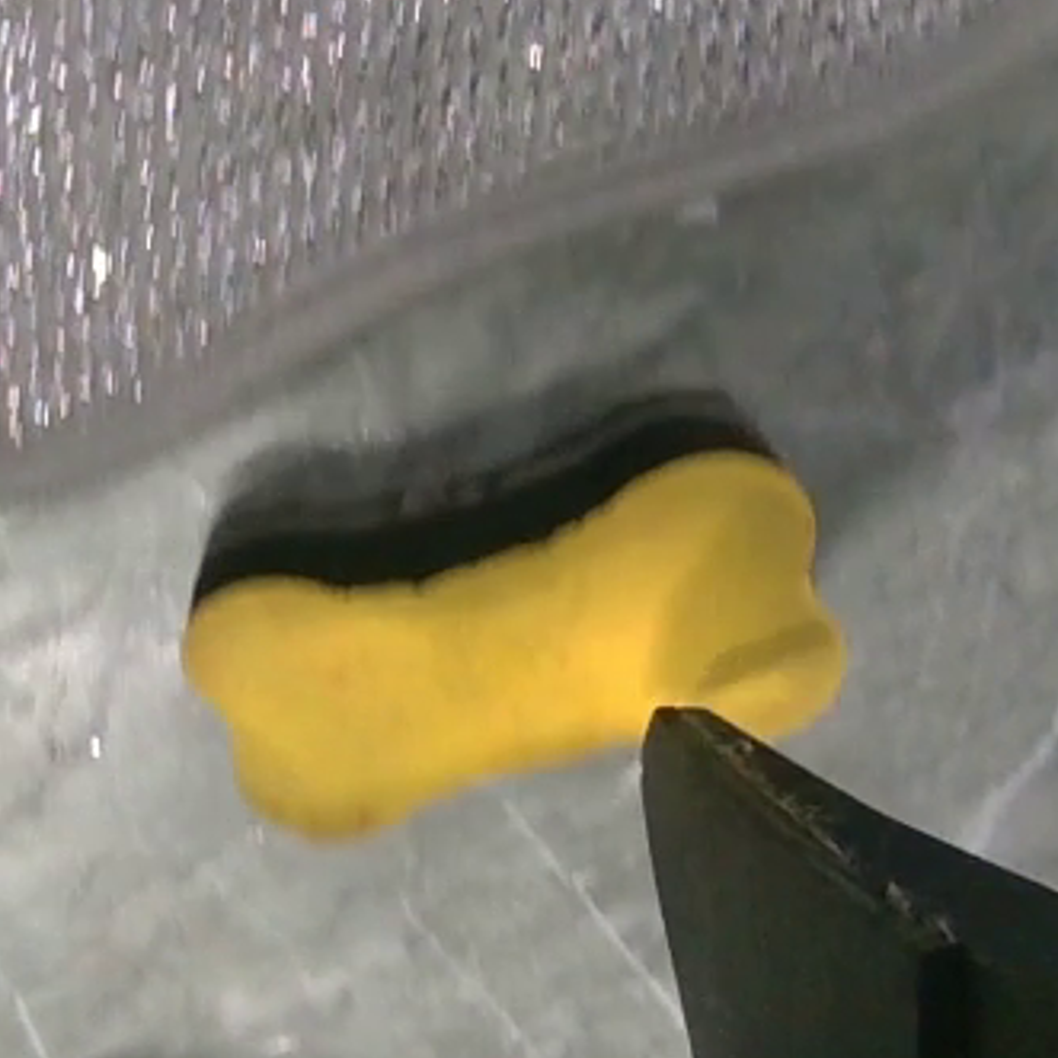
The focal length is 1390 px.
How long is the yellow eraser at (449, 634), as best you can tell?

approximately 7 centimeters

the yellow eraser at (449, 634) how wide

approximately 4 centimeters

How far away from the viewer does the yellow eraser at (449, 634) sit?

approximately 16 centimeters

